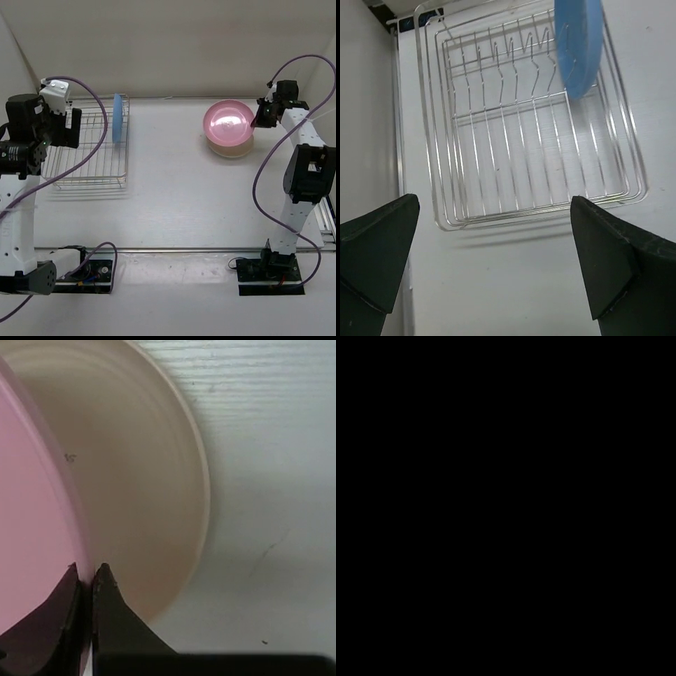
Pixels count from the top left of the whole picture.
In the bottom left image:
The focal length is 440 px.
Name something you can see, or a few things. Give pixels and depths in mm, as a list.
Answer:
- cream plate (143, 441): 253 mm

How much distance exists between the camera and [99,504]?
0.26 m

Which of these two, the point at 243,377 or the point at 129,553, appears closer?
the point at 243,377

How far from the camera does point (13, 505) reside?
0.506ft

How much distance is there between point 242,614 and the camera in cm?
26.1

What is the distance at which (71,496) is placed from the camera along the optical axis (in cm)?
13.5

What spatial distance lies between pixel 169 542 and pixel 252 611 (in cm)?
6.2

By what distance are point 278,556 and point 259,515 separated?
0.084 ft

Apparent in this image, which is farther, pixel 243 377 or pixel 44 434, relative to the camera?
pixel 243 377

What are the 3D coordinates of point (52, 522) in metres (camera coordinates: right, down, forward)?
(-0.041, 0.005, 0.150)

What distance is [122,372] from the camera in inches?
9.79

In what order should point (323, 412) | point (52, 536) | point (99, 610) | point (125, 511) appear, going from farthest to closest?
1. point (125, 511)
2. point (323, 412)
3. point (52, 536)
4. point (99, 610)

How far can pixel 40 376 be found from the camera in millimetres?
255

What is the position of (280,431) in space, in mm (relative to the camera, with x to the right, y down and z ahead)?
(58, -40, 242)

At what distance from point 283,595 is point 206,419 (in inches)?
4.26

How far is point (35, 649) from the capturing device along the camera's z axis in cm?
7.5

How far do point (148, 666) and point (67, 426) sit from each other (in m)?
0.24

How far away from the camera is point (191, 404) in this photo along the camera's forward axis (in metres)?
0.25
